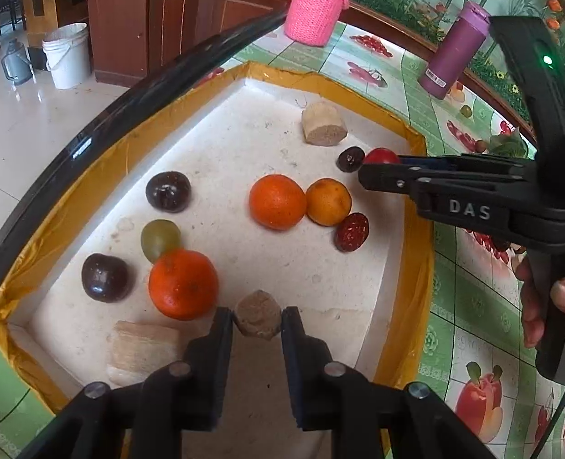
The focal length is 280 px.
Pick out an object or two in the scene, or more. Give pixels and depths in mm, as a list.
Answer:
- red date (352, 232): 179 mm
- small tan chunk (258, 315): 114 mm
- purple bottle (453, 51): 356 mm
- green fruit (160, 238): 138 mm

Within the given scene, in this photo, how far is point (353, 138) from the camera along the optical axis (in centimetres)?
26.1

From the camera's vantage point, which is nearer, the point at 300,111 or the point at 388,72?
the point at 300,111

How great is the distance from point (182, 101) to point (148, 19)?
4.283 ft

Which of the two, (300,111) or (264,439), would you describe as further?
(300,111)

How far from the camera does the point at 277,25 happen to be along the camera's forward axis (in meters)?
0.388

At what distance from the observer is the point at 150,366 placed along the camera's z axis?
0.096 metres

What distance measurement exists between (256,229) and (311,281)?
48 mm

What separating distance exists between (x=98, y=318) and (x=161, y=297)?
0.153 ft

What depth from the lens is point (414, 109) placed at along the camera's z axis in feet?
1.181

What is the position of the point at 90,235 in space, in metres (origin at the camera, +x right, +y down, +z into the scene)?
(-0.116, 0.002, 0.141)

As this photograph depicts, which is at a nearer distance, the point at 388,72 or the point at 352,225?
the point at 352,225

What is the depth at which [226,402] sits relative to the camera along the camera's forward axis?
120mm

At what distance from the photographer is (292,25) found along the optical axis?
13.82 inches

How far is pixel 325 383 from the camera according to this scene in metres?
0.072

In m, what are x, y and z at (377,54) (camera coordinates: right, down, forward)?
(0.199, -0.350, 0.460)

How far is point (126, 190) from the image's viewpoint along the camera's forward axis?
16.2 centimetres

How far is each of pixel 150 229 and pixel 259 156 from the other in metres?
0.108
